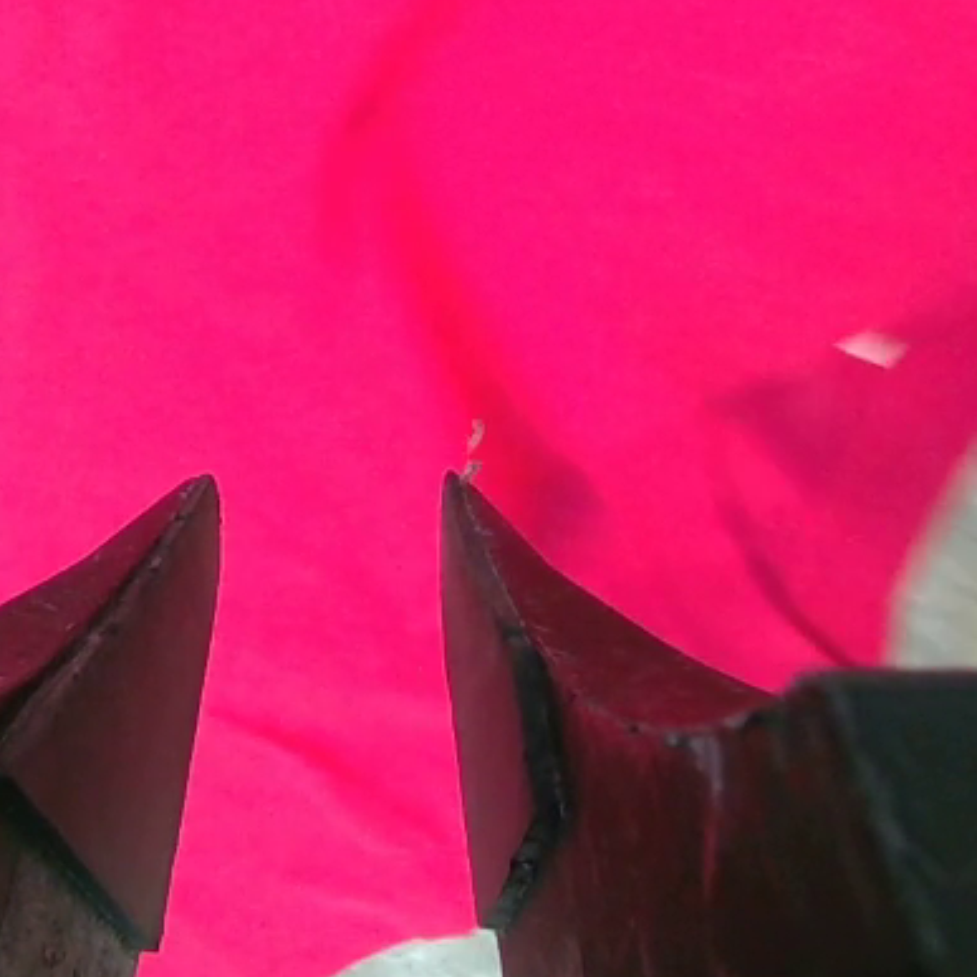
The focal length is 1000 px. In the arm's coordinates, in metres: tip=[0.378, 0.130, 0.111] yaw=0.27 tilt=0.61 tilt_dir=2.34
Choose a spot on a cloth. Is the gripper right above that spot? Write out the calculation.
Cloth: at (34, 150)
Spot straight below the gripper: (472, 323)
Offset right in the picture ≈ -0.117 m
Offset up in the picture ≈ 0.036 m
Picture right, in the arm's axes = (cos(yaw), sin(yaw)) = (cos(0.27), sin(0.27)) = (0.964, 0.267)
Picture up, in the arm's axes = (-sin(yaw), cos(yaw)) = (-0.267, 0.964)
Move = offset right × picture right + offset up × picture up = -0.117 × (0.964, 0.267) + 0.036 × (-0.267, 0.964) = (-0.122, 0.003) m
Target = tip + move = (0.378, 0.130) + (-0.122, 0.003) = (0.256, 0.133) m
Length of the move = √((-0.122)² + 0.003²) = 0.122 m
Lined up (within 0.02 m)? 0.122 ≥ 0.02, so no
